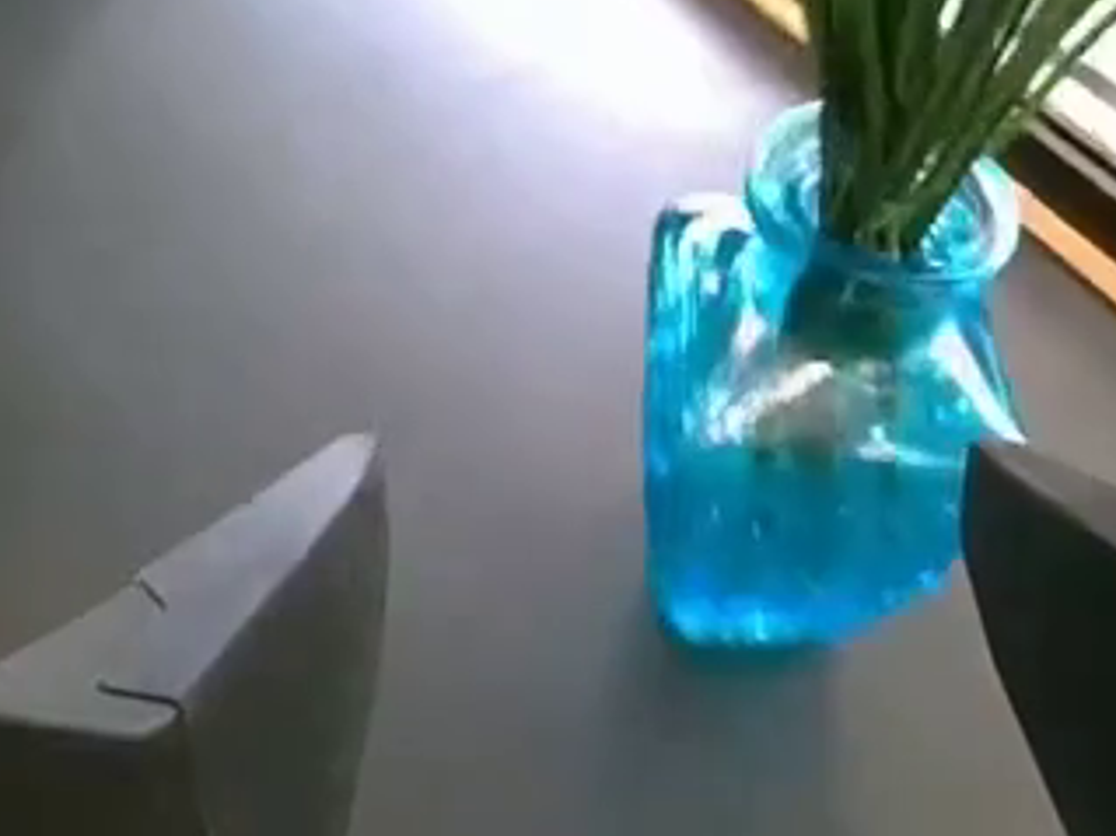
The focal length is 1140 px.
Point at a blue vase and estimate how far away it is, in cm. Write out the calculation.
Position in the image: (823, 383)
Edges: (648, 376), (1002, 376)
Apparent span = 1002 - 648 = 354 px
Physical span ≈ 6.3 cm
Depth = focal length · physical span / apparent span = 1140 · 6.3 / 354 = 20.3 cm
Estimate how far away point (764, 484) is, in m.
0.200
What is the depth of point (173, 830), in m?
0.059
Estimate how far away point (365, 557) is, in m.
0.092
